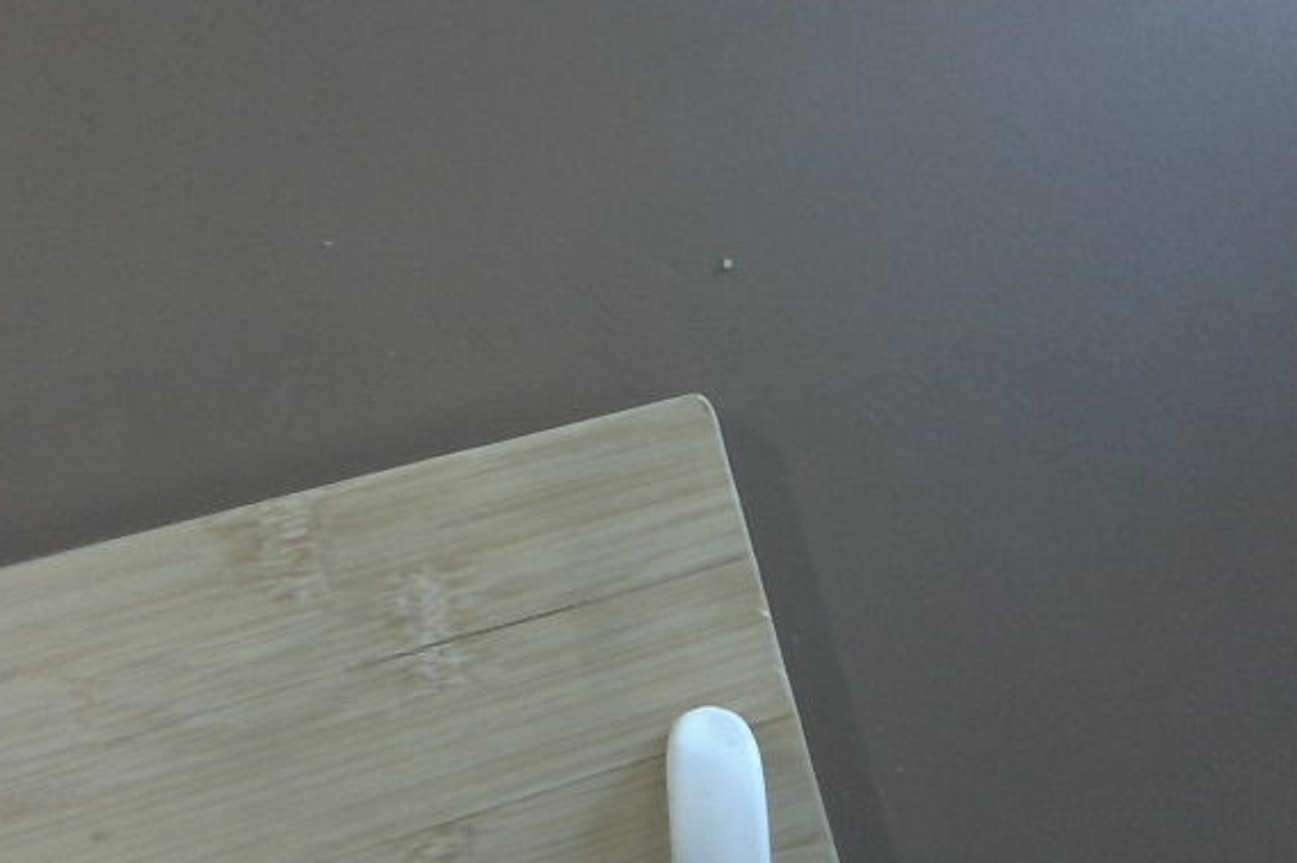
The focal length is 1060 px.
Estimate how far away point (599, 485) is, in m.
0.20
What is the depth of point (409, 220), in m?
0.23
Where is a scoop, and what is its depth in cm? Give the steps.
Pixel: (718, 781)
Opposite edges: (670, 787), (763, 782)
Span in the image = sqrt((763 - 670)^2 + (787 - 782)^2) = 93 px
Actual span ≈ 1.6 cm
Distance = focal length * actual span / span in the image = 1060 * 1.6 / 93 = 18.2 cm
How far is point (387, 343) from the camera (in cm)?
22.0
